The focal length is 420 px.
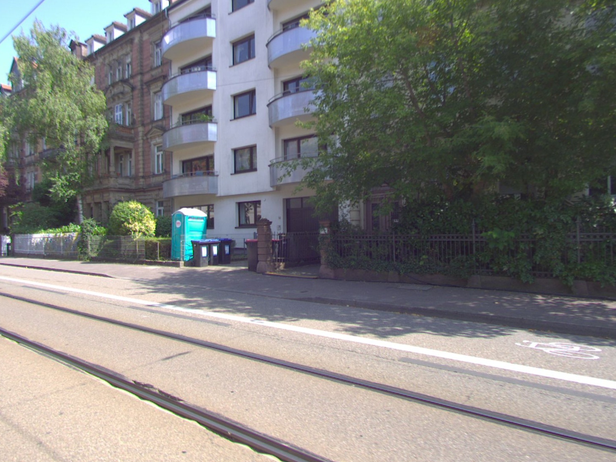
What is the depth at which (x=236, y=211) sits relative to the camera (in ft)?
75.1

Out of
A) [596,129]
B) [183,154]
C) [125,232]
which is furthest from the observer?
[183,154]

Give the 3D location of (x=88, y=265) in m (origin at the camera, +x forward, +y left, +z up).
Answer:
(18.47, 10.00, -1.56)

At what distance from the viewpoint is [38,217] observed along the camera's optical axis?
3178cm

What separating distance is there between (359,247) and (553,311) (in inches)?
210

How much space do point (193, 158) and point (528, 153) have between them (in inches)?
782

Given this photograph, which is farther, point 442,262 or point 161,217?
point 161,217

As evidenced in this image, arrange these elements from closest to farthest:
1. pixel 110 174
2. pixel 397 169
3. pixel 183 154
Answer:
1. pixel 397 169
2. pixel 183 154
3. pixel 110 174

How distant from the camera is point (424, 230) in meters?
10.6

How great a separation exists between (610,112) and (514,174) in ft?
6.25

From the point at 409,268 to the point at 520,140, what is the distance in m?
3.77

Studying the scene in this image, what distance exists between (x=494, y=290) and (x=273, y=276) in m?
6.23

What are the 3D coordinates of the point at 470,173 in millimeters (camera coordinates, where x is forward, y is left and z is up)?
(11388, -4262, 1477)

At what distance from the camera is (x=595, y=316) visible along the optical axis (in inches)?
267

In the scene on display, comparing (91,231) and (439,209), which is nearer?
(439,209)

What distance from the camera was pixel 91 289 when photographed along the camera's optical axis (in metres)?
10.9

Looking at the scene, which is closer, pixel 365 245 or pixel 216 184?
pixel 365 245

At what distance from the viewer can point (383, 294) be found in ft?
30.5

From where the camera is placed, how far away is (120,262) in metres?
19.3

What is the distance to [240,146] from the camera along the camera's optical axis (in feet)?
72.6

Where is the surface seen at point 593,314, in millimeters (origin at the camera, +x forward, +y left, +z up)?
(6918, -4429, -1272)

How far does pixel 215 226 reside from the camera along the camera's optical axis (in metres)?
23.8

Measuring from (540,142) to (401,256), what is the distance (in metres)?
4.01
